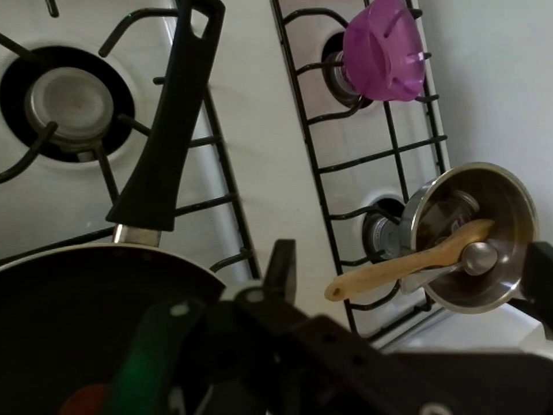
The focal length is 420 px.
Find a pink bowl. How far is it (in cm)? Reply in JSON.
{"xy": [382, 57], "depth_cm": 48.9}
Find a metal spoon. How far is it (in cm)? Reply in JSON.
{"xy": [479, 258], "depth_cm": 53.4}
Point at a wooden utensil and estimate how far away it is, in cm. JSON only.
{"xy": [379, 275], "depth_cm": 39.3}
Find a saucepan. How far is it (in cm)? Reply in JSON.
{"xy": [514, 217], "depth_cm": 53.0}
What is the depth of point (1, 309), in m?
0.279
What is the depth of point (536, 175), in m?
0.602
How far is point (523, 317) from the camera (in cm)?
58.3
